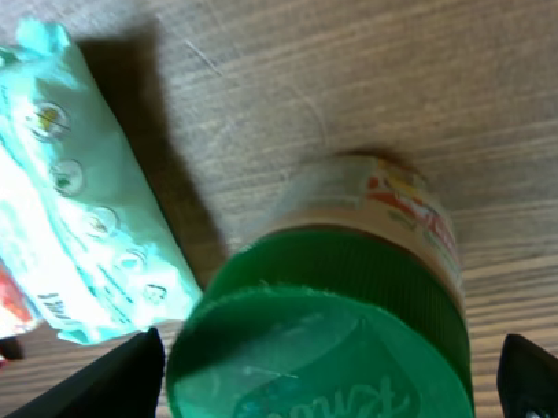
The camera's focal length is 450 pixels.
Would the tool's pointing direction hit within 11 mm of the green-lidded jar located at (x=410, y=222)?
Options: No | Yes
No
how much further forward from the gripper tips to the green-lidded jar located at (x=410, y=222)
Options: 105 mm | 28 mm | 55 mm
28 mm
